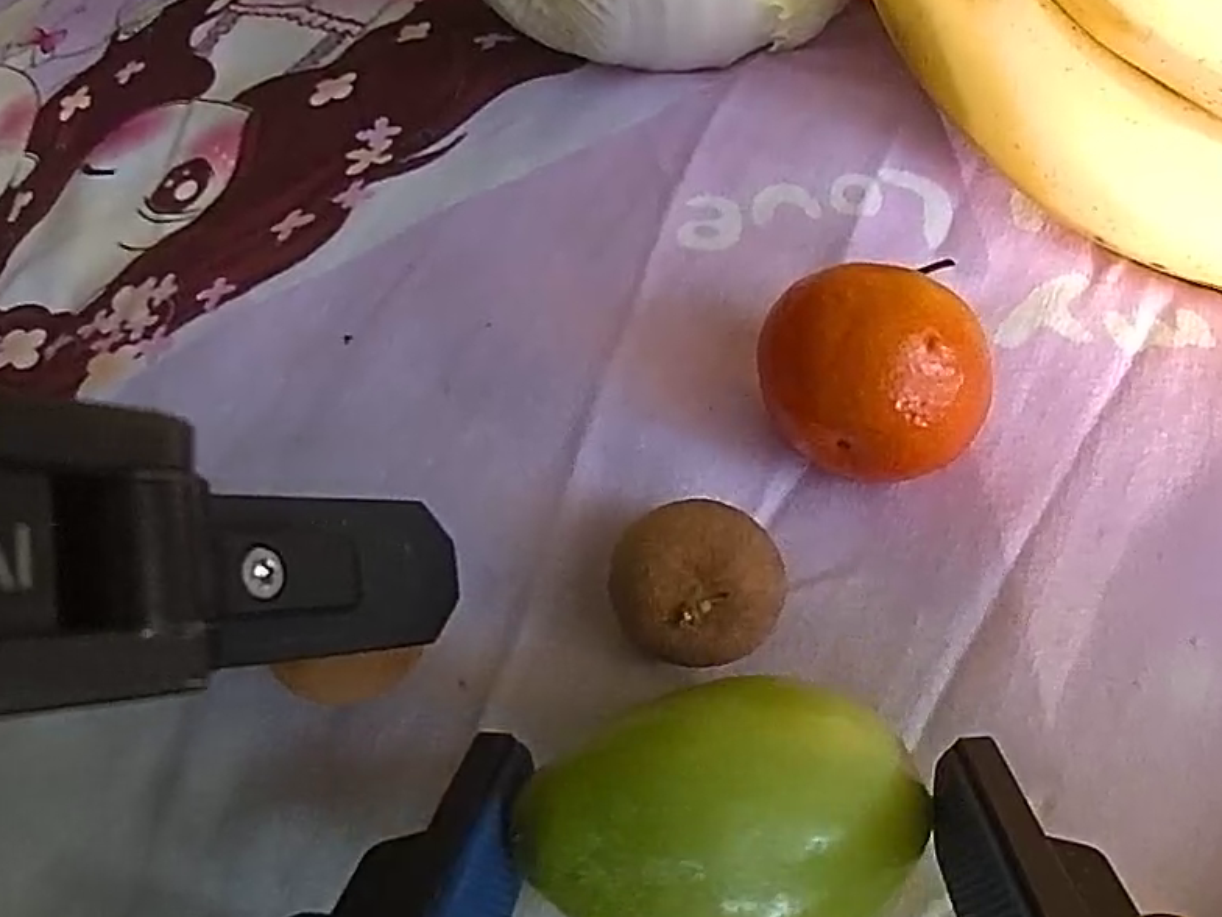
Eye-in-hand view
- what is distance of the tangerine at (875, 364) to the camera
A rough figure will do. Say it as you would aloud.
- One hundred forty millimetres.
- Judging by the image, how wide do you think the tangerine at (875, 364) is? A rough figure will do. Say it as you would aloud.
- Thirty-six millimetres.
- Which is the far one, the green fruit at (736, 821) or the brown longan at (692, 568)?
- The brown longan.
